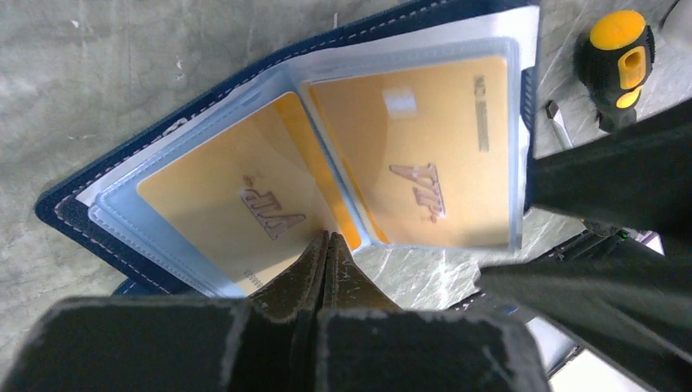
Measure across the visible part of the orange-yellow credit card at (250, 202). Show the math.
Actual span ≈ 5.5 cm
Edges: (182, 235), (328, 167)
Span in pixels = √((328 − 182)² + (235 − 167)²) = 161 px
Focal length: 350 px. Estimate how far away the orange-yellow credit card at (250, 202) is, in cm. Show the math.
Distance = focal length × actual span ÷ span in pixels = 350 × 5.5 ÷ 161 = 12.0 cm
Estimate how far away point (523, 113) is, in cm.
9.4
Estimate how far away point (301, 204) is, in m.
0.133
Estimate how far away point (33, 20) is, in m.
0.077
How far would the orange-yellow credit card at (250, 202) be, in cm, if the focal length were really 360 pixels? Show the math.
Distance = focal length × actual span ÷ span in pixels = 360 × 5.5 ÷ 161 = 12.3 cm
